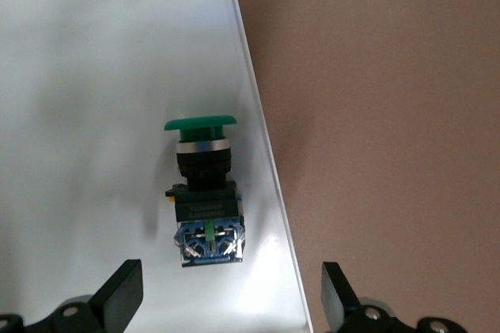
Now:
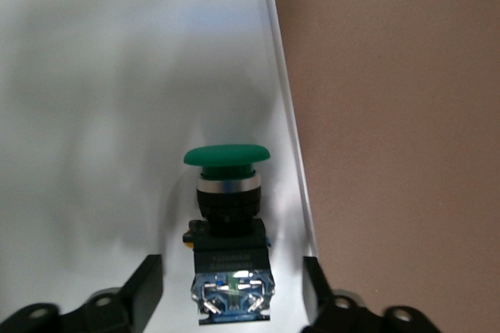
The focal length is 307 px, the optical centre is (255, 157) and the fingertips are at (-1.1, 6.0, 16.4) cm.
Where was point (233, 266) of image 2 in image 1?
[208, 215]
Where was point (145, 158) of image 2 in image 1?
[134, 133]
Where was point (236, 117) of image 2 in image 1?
[211, 94]
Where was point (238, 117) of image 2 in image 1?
[212, 94]
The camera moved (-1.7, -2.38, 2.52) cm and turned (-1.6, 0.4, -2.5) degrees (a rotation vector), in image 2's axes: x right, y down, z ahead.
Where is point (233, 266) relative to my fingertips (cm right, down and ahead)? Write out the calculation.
Same point in image 1: (208, 215)
Lens distortion: small
Without the rotation = (208, 215) rotated by (1.6, -0.4, 2.5) degrees = (204, 204)
Parallax in y = 204 − 266 = -62 px
Pixels from centre = 204 − 157 = 47 px
Depth = (focal length × move down − pixels from centre × move ahead) ÷ parallax = (307 × (-2.38) − 47 × 2.52) ÷ (-62) = (-730.66 − 118.44) ÷ (-62) = -849.1 ÷ (-62) = 13.7 cm
Right of the camera = (x − centre x) × depth ÷ focal length = (233 − 255) × 13.7 ÷ 307 = -1.0 cm
Down from the camera = (y − centre y) × depth ÷ focal length = (266 − 157) × 13.7 ÷ 307 = 4.9 cm
From the fingertips = (right, down, depth) − fingertips = (-1.0, 4.9, 13.7) − (-1.1, 6.0, 16.4) = (0.1, -1.1, -2.7) cm
If I closed now, would that point be between the fingertips? maybe
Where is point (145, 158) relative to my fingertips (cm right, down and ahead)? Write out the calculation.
Same point in image 1: (134, 133)
Lens distortion: small
Without the rotation = (134, 133) rotated by (1.6, -0.4, 2.5) degrees = (133, 119)
Parallax in y = 119 − 158 = -39 px
Pixels from centre = 119 − 157 = -38 px
Depth = (focal length × move down − pixels from centre × move ahead) ÷ parallax = (307 × (-2.38) − (-38) × 2.52) ÷ (-39) = (-730.66 − (-95.76)) ÷ (-39) = -634.9 ÷ (-39) = 16.3 cm
Right of the camera = (x − centre x) × depth ÷ focal length = (145 − 255) × 16.3 ÷ 307 = -5.8 cm
Down from the camera = (y − centre y) × depth ÷ focal length = (158 − 157) × 16.3 ÷ 307 = 0.1 cm
From the fingertips = (right, down, depth) − fingertips = (-5.8, 0.1, 16.3) − (-1.1, 6.0, 16.4) = (-4.7, -5.9, -0.1) cm
If I closed now, would that point be between the fingertips? no
